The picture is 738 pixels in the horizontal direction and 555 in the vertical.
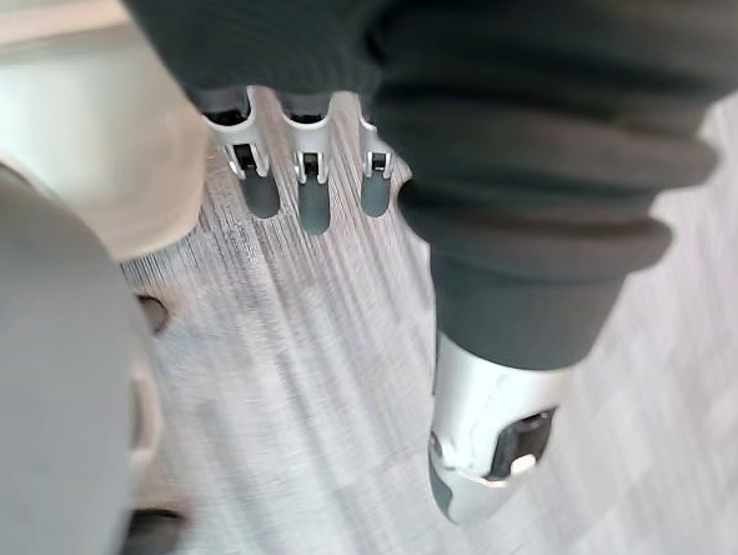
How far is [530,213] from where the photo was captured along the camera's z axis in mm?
61

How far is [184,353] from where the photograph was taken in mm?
502

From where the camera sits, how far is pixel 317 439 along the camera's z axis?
559mm

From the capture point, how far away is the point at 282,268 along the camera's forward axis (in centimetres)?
56.3

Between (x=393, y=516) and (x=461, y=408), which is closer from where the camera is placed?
(x=461, y=408)

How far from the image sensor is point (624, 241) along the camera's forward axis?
0.197 ft

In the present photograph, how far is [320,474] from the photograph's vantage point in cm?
55.6

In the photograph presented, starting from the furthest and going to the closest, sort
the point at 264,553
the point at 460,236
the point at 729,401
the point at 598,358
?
the point at 729,401 → the point at 598,358 → the point at 264,553 → the point at 460,236

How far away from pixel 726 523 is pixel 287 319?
4.537ft

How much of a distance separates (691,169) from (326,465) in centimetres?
59.3

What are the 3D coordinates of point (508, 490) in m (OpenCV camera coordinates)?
(0.045, 0.068, 0.117)

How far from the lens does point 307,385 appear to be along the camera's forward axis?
0.560 m

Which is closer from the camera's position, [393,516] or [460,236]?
[460,236]

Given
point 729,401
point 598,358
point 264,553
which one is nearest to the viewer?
point 264,553

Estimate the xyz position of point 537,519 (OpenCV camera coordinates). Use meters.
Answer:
(0.334, 0.480, 0.726)

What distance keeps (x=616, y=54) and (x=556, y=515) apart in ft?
3.033

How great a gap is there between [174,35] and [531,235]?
6.5 cm

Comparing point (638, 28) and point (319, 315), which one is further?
point (319, 315)

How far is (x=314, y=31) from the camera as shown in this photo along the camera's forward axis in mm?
60

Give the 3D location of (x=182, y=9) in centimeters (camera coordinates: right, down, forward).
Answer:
(-3.0, -4.3, 6.3)

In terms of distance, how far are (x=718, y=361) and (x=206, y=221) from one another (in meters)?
1.380

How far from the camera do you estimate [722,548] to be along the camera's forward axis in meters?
0.998

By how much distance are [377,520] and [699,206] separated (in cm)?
121.4
